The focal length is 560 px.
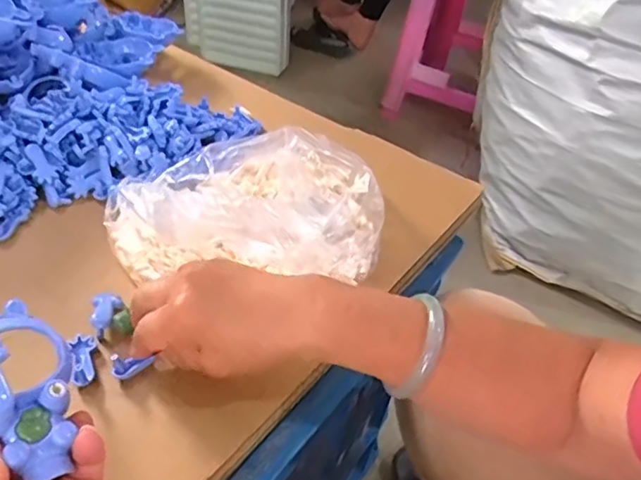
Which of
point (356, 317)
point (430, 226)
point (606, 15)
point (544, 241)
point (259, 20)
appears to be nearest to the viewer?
point (356, 317)

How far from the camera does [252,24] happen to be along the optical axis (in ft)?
5.214

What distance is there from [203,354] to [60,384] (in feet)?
0.254

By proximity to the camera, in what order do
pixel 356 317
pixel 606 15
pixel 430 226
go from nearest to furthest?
pixel 356 317, pixel 430 226, pixel 606 15

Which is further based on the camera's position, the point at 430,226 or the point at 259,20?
the point at 259,20

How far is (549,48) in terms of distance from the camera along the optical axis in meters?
0.856

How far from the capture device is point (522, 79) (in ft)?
3.104

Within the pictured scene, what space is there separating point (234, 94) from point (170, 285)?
14.60 inches

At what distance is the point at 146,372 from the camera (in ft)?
1.206

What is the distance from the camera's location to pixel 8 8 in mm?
529

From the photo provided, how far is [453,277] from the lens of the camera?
1.156 metres

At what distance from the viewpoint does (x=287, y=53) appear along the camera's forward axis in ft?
5.453

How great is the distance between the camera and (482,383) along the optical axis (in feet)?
1.130

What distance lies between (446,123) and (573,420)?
1.155 metres

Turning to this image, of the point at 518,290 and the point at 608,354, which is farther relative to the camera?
the point at 518,290

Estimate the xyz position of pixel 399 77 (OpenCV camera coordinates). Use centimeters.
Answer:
(20.1, -41.7, 142.5)

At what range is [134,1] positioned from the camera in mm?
1874

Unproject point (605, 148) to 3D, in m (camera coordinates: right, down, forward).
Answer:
(0.432, -0.140, 0.845)

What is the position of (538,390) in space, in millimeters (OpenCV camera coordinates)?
(133, 92, 340)

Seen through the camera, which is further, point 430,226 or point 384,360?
point 430,226

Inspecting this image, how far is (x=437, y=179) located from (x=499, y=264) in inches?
24.17

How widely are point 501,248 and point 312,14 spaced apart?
1231mm

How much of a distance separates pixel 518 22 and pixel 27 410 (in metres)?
0.910
